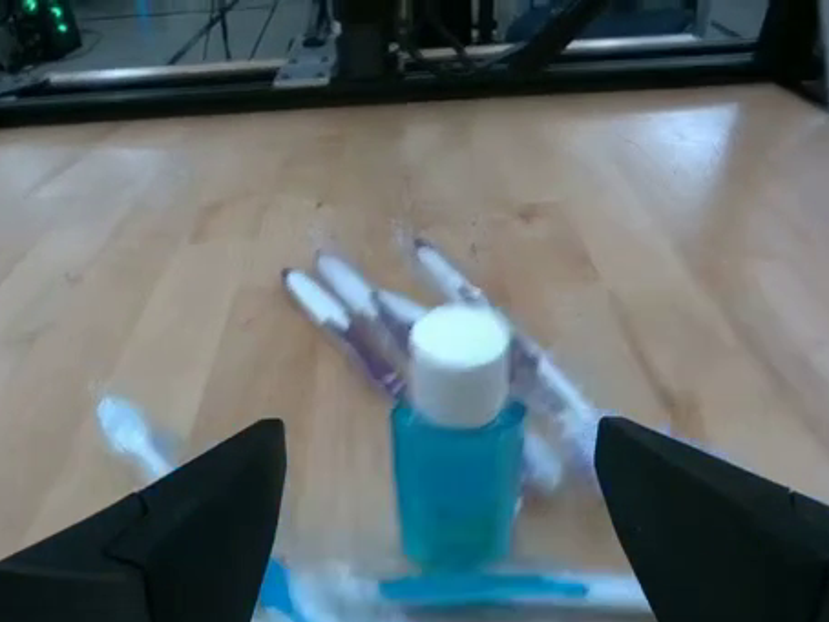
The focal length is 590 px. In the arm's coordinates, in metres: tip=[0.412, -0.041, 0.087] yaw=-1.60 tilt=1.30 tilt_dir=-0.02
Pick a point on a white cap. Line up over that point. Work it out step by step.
White cap: at (459, 365)
Where the gripper would land: below the picture
Offset right in the picture ≈ 0.006 m
Offset up in the picture ≈ 0.022 m
Picture right, in the arm's axes = (cos(yaw), sin(yaw)) = (cos(-1.60), sin(-1.60)) = (-0.029, -1.000)
Picture up, in the arm's axes = (-sin(yaw), cos(yaw)) = (1.000, -0.029)
Move = offset right * picture right + offset up * picture up = 0.006 * (-0.029, -1.000) + 0.022 * (1.000, -0.029) = (0.022, -0.007) m
Target = tip + move = (0.412, -0.041) + (0.022, -0.007) = (0.434, -0.048) m
Distance to move = sqrt(0.022^2 + (-0.007)^2) = 0.023 m
Lined up before the move (within 0.02 m)? 0.023 >= 0.02, so no
